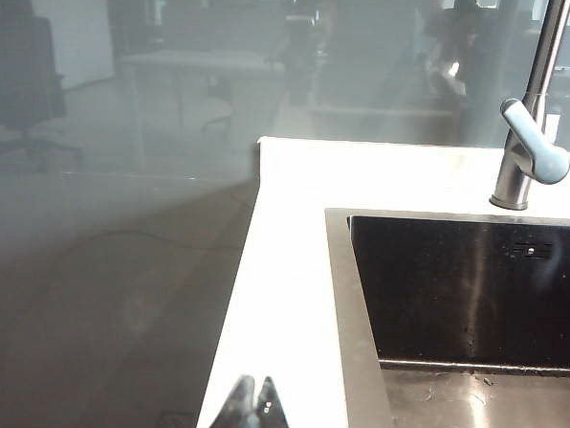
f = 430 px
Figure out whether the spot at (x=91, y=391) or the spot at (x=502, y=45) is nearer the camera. the spot at (x=502, y=45)
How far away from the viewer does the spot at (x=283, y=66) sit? 56.9 cm
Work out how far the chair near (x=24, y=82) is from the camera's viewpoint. 56.9 cm
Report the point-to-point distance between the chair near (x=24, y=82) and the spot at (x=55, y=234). 21.1 cm
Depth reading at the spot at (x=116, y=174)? 61.7 cm
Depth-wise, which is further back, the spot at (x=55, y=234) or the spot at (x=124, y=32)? the spot at (x=55, y=234)
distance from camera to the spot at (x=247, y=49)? 56.0 cm
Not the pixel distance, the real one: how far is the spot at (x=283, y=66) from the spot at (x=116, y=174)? 27.5 cm
